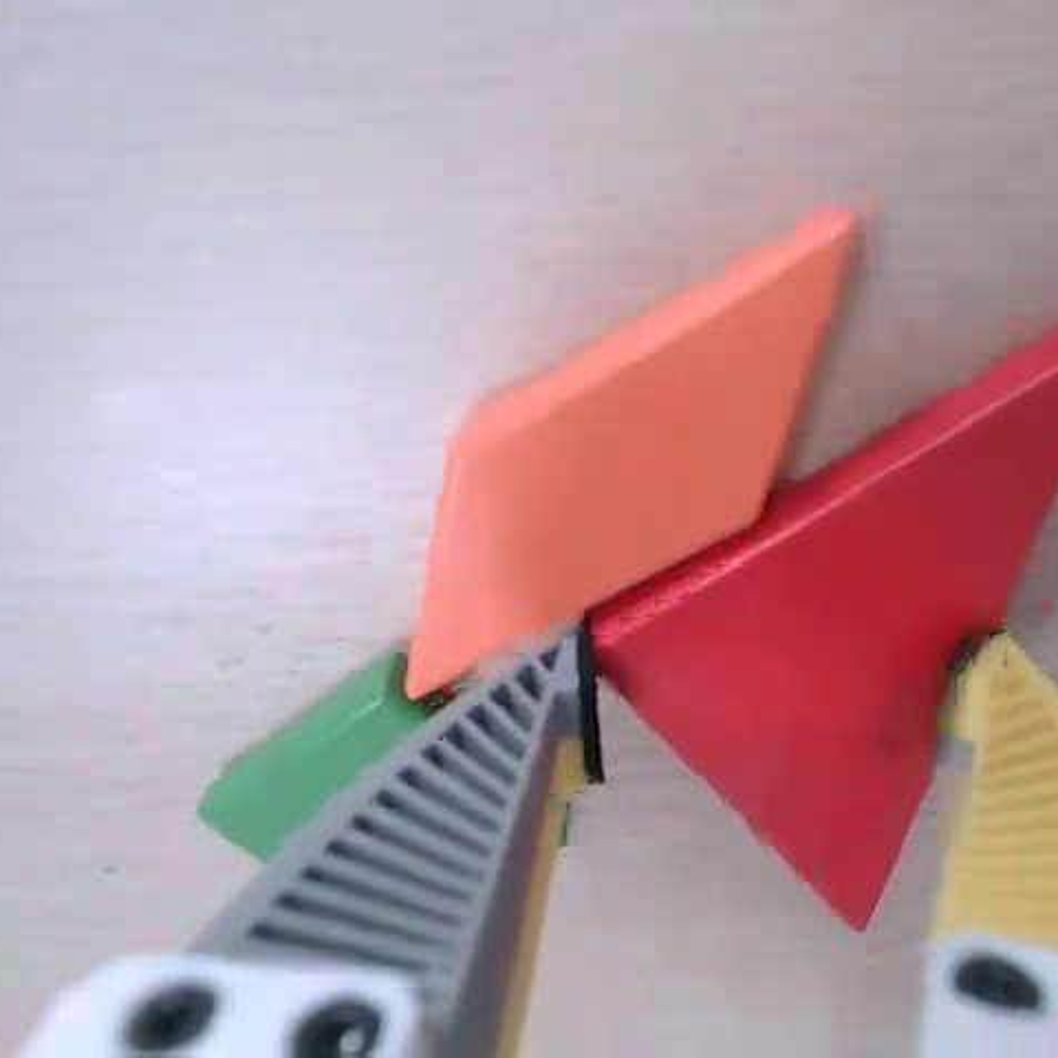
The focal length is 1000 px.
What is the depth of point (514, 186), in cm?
9.7
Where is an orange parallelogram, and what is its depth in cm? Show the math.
Pixel: (627, 477)
Edges: (577, 354), (689, 554)
Apparent span = √((689 − 577)² + (554 − 354)²) = 229 px
True span ≈ 2.5 cm
Distance = focal length × true span ÷ apparent span = 1000 × 2.5 ÷ 229 = 10.9 cm
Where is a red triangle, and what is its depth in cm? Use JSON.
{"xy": [845, 640], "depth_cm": 11.7}
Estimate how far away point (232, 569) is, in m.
0.12
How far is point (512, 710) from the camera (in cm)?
10.9
